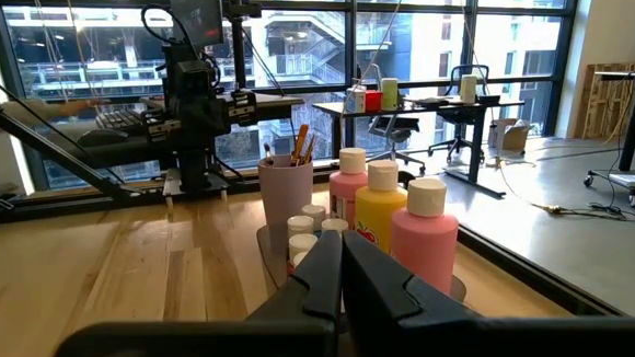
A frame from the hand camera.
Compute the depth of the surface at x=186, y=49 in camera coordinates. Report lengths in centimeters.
58.4 centimeters.
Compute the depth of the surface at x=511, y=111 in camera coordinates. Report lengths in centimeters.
447.1 centimeters.
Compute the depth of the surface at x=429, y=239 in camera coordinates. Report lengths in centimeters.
24.6 centimeters.
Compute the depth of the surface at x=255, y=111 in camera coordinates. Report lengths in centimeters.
60.3 centimeters.
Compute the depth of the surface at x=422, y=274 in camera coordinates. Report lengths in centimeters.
25.5 centimeters.
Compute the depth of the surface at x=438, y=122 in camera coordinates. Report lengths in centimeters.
406.1 centimeters.
